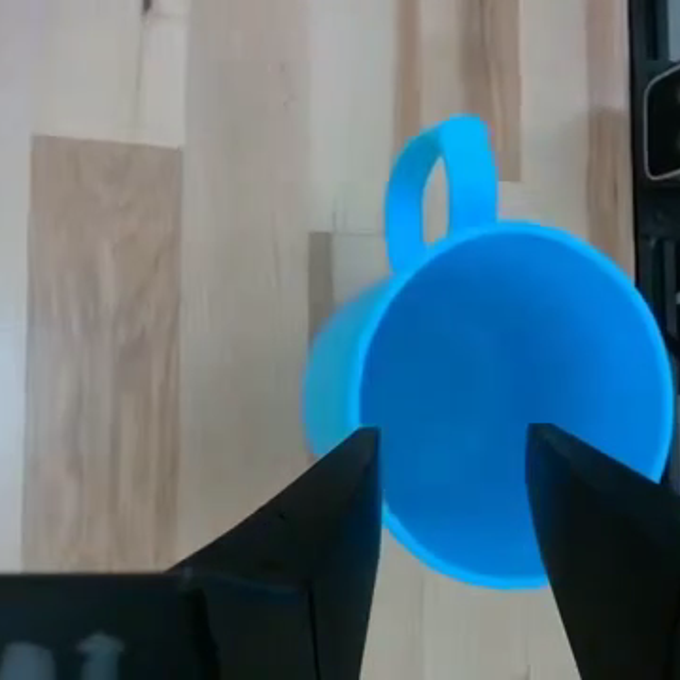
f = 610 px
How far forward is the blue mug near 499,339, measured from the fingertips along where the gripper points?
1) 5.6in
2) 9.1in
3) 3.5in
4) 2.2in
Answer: 3
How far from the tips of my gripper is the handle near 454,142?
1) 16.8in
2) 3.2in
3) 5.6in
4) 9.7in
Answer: 2
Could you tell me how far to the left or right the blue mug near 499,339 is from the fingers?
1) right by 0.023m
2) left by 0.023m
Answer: 1
